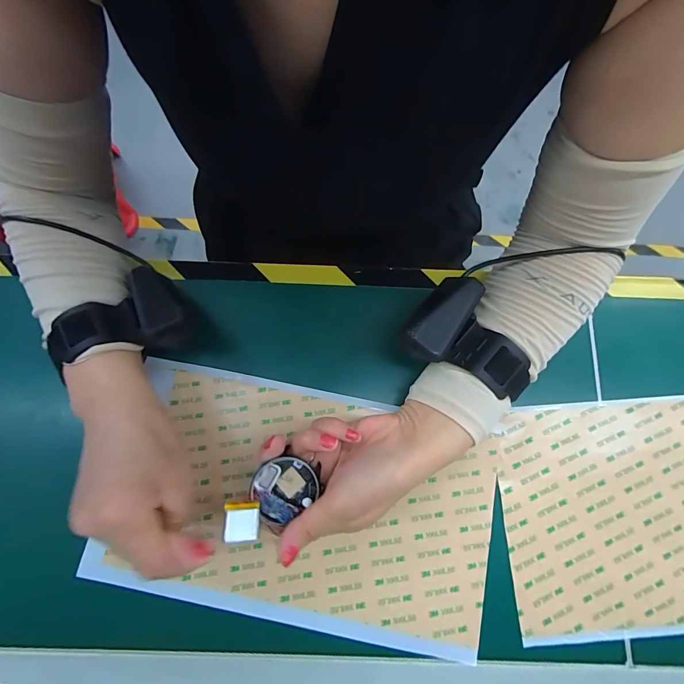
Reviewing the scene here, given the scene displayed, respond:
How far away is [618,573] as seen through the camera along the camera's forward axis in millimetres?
280

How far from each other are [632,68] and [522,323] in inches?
5.69

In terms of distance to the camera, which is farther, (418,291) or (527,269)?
(418,291)

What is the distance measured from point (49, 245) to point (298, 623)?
331 millimetres

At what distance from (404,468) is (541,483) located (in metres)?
0.140

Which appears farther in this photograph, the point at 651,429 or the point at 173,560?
the point at 651,429

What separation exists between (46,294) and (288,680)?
321mm

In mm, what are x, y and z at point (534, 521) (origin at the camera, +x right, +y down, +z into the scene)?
(149, 139, 287)

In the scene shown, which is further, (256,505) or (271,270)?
(271,270)

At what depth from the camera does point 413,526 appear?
287mm

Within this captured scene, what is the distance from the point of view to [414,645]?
0.268m

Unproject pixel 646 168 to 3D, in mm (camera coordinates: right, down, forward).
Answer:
(164, -93, 200)

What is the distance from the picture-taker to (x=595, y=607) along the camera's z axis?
275mm

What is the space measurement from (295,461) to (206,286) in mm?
173

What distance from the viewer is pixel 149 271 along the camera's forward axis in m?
0.292

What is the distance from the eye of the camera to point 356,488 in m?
0.222

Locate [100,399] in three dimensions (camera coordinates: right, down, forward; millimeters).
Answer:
(-154, 37, 237)

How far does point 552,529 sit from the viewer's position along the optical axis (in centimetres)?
28.6

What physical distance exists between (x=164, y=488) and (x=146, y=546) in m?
0.030

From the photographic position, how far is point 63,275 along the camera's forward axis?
0.266m

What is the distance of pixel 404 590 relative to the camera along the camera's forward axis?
0.276m

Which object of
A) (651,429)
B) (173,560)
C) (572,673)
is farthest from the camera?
(651,429)

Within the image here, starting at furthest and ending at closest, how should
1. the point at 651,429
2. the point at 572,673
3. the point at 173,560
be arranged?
the point at 651,429 > the point at 572,673 > the point at 173,560
